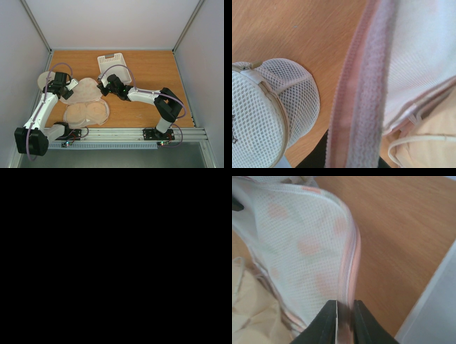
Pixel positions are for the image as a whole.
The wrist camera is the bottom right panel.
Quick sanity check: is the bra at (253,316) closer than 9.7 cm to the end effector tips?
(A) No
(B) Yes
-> A
